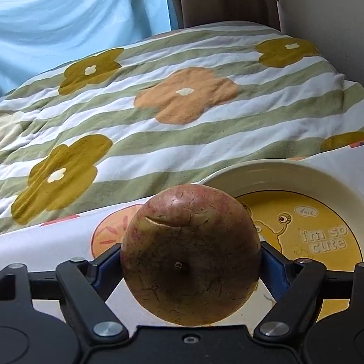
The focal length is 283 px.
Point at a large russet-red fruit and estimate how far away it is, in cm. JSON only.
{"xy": [190, 254], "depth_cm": 11.2}
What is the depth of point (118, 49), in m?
1.020
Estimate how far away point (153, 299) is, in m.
0.118
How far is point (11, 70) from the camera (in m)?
1.219
